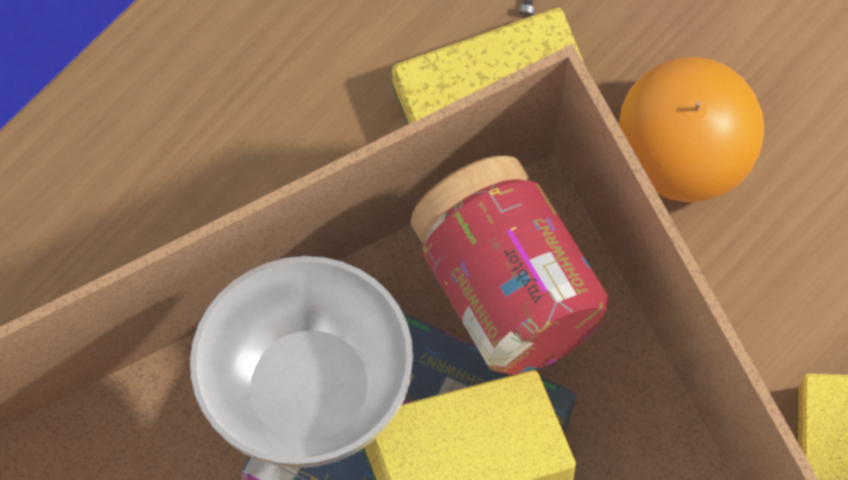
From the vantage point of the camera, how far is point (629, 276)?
1.793 m

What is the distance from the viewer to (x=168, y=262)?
5.424ft

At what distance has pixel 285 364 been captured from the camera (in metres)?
1.688

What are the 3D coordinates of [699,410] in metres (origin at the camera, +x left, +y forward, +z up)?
(-0.150, 1.786, -0.093)

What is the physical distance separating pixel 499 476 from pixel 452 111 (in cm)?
18.6

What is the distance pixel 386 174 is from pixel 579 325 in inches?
5.09

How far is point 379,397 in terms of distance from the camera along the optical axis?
1.670 metres

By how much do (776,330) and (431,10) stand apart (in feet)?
0.874

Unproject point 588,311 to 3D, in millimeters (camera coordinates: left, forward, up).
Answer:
(-83, 1662, -36)

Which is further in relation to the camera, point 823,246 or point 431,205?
point 823,246

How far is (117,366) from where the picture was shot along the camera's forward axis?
1.787m

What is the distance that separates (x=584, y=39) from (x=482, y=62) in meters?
0.069

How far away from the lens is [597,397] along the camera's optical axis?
1.794m

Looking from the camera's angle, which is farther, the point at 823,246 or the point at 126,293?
the point at 823,246

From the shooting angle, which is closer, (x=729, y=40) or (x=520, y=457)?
(x=520, y=457)

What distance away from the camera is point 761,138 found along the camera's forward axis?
1790 millimetres

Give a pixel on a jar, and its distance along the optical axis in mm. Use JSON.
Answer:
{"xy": [508, 265], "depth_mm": 1655}

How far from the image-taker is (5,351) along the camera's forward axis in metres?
1.654
